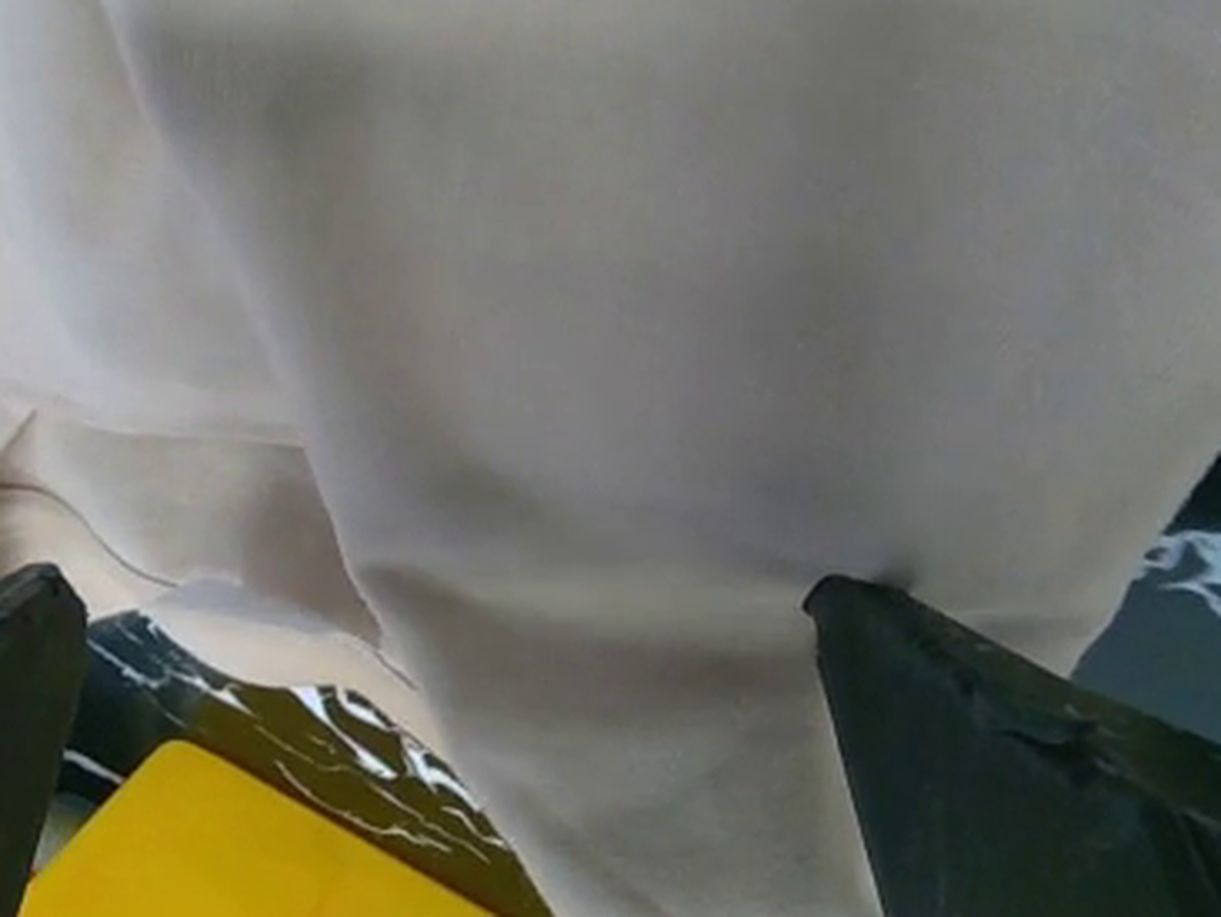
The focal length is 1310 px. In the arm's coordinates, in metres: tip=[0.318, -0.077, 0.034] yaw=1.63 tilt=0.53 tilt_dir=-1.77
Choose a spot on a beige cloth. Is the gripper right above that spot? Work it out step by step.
Beige cloth: at (458, 158)
Spot straight below the gripper: (462, 590)
Error right in the picture ≈ -0.006 m
Error up in the picture ≈ 0.049 m
Picture right, in the arm's axes = (cos(yaw), sin(yaw)) = (cos(1.63), sin(1.63)) = (-0.059, 0.998)
Picture up, in the arm's axes = (-sin(yaw), cos(yaw)) = (-0.998, -0.059)
Move = error right * picture right + error up * picture up = -0.006 * (-0.059, 0.998) + 0.049 * (-0.998, -0.059) = (-0.049, -0.009) m
Goal = tip + move = (0.318, -0.077) + (-0.049, -0.009) = (0.269, -0.086) m
Length of the move = sqrt((-0.049)^2 + (-0.009)^2) = 0.050 m
Lined up (within 0.02 m)? 0.050 >= 0.02, so no
